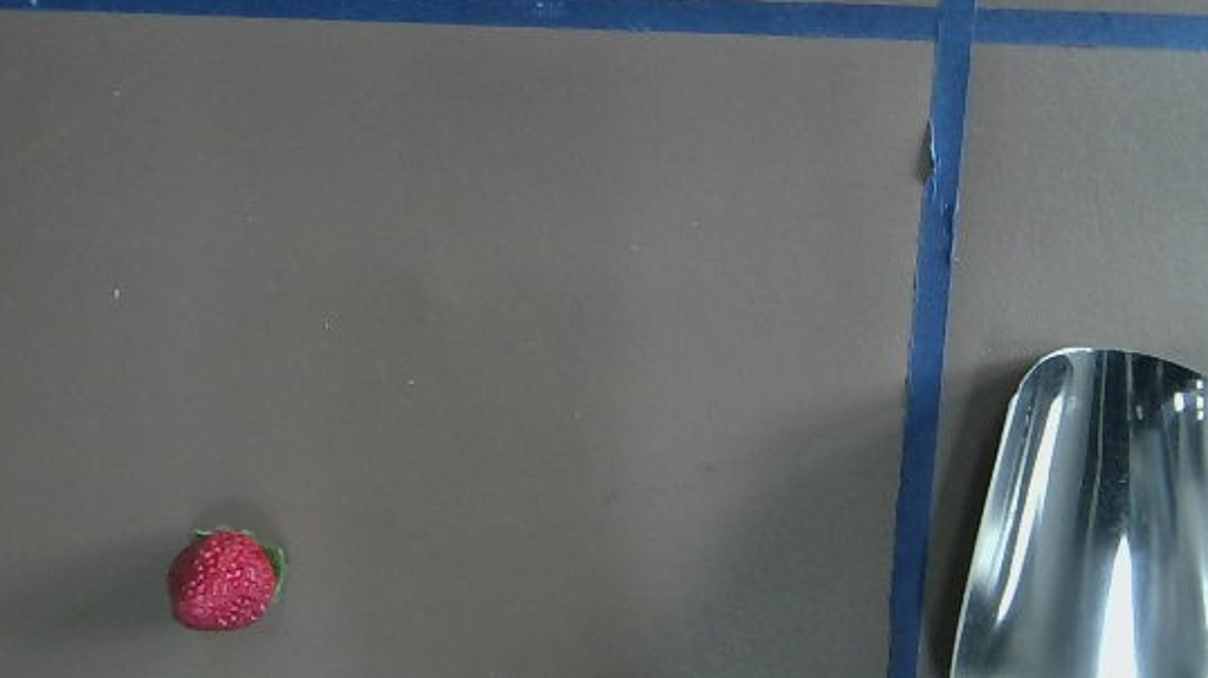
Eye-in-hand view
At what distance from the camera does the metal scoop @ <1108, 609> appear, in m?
0.293 metres
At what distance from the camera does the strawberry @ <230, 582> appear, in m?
0.317 metres
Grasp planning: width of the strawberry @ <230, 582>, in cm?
3.3 centimetres
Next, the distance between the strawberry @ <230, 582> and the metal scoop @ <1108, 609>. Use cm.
25.7 centimetres
